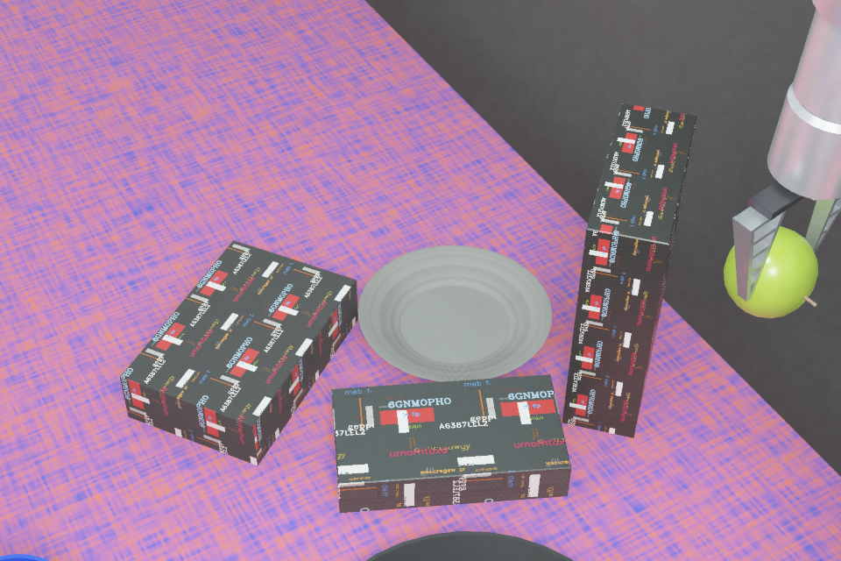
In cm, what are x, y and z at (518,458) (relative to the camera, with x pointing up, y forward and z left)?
(-13.5, 103.1, -7.4)

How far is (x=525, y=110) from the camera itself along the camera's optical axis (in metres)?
1.56

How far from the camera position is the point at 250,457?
1.06m

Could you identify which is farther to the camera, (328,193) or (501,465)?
(328,193)

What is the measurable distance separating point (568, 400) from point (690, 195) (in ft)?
1.09

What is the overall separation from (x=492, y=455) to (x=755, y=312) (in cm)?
23.0

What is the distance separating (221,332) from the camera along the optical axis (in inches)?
43.52

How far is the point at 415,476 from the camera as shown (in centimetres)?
101.8

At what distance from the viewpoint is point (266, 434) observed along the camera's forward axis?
3.497 ft

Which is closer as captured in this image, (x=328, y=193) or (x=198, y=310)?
(x=198, y=310)

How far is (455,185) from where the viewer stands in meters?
1.32

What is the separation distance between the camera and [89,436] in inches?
42.88

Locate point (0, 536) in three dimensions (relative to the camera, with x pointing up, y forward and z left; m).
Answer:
(-0.192, 1.019, 0.316)

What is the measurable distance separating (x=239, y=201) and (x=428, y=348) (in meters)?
0.27

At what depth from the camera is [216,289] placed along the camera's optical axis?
1142 millimetres

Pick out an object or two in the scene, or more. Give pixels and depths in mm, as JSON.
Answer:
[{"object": "box", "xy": [241, 351], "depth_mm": 1090}]

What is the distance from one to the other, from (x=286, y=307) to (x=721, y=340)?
47.9 centimetres
